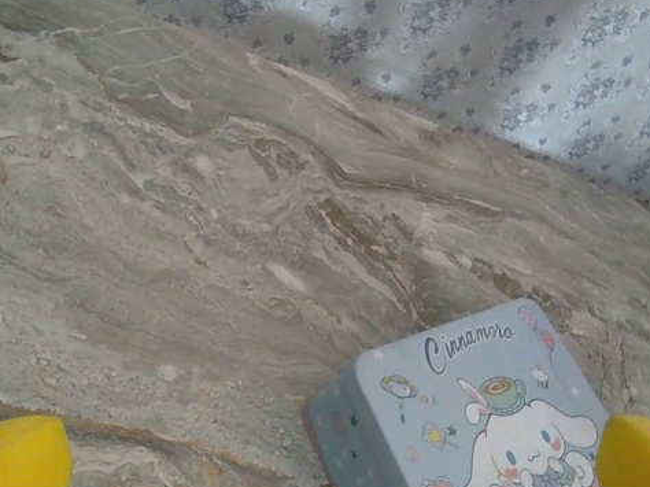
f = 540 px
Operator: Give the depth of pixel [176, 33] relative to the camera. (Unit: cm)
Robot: 48.0 cm.
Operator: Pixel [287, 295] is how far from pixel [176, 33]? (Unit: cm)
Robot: 26.7 cm.
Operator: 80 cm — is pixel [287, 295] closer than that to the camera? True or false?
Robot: True.
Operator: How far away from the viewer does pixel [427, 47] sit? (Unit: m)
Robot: 0.540 m.
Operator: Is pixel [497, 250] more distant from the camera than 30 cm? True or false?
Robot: True.
